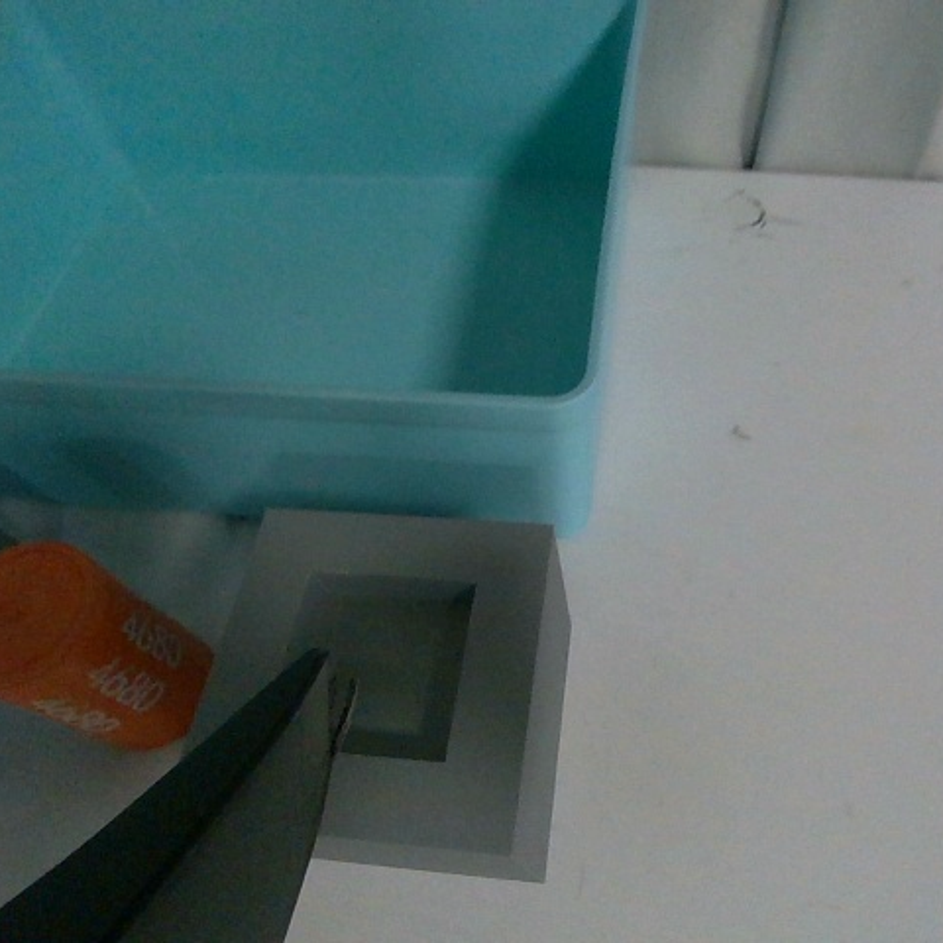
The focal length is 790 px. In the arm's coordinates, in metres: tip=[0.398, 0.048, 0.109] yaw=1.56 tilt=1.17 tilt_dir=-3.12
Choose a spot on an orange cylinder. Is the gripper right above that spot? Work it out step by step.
Orange cylinder: at (42, 633)
Going straight down, the gripper lands at: (619, 899)
Gap right in the picture ≈ -0.162 m
Gap up in the picture ≈ 0.054 m
Picture right, in the arm's axes = (cos(yaw), sin(yaw)) = (cos(1.56), sin(1.56)) = (0.011, 1.000)
Picture up, in the arm's axes = (-sin(yaw), cos(yaw)) = (-1.000, 0.011)
Move = gap right × picture right + gap up × picture up = -0.162 × (0.011, 1.000) + 0.054 × (-1.000, 0.011) = (-0.056, -0.161) m
New position = tip + move = (0.398, 0.048) + (-0.056, -0.161) = (0.342, -0.113) m
Length of the move = √((-0.056)² + (-0.161)²) = 0.170 m
Lined up (within 0.02 m)? 0.170 ≥ 0.02, so no
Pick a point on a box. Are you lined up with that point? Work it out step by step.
Box: at (266, 254)
Going straight down, the gripper lands at: (619, 899)
Gap right in the picture ≈ -0.179 m
Gap up in the picture ≈ 0.307 m
Picture right, in the arm's axes = (cos(yaw), sin(yaw)) = (cos(1.56), sin(1.56)) = (0.011, 1.000)
Picture up, in the arm's axes = (-sin(yaw), cos(yaw)) = (-1.000, 0.011)
Move = gap right × picture right + gap up × picture up = -0.179 × (0.011, 1.000) + 0.307 × (-1.000, 0.011) = (-0.309, -0.176) m
New position = tip + move = (0.398, 0.048) + (-0.309, -0.176) = (0.089, -0.128) m
Length of the move = √((-0.309)² + (-0.176)²) = 0.356 m
Lined up (within 0.02 m)? 0.356 ≥ 0.02, so no
